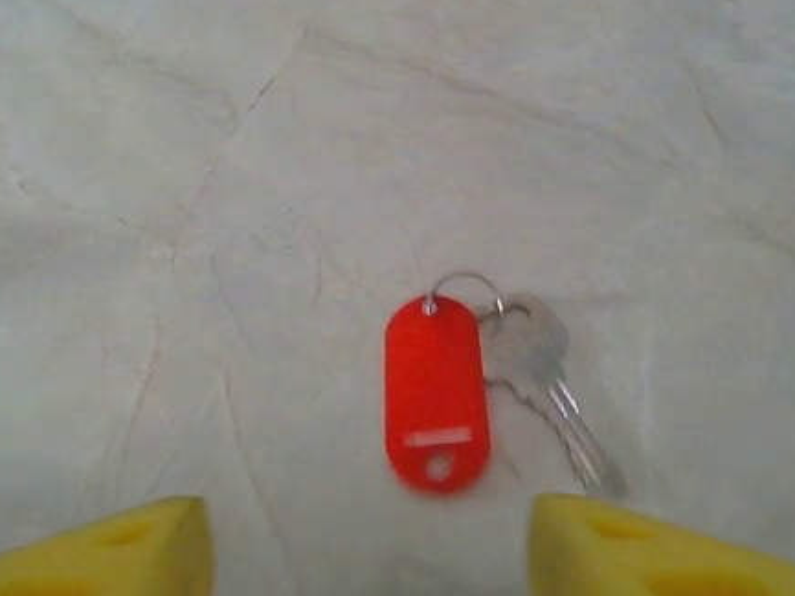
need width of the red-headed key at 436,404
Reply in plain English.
From the image, the width of the red-headed key at 436,404 is estimated at 21 millimetres.
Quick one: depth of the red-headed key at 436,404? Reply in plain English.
The camera is separated from the red-headed key at 436,404 by 151 millimetres.
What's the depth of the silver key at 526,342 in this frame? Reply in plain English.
The camera sees the silver key at 526,342 at a depth of 167 millimetres.
